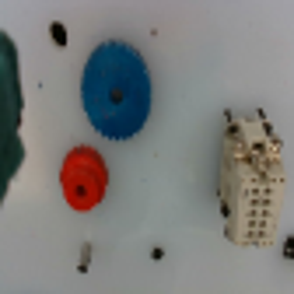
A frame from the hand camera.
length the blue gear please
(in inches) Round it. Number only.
4
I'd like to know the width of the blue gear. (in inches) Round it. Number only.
3
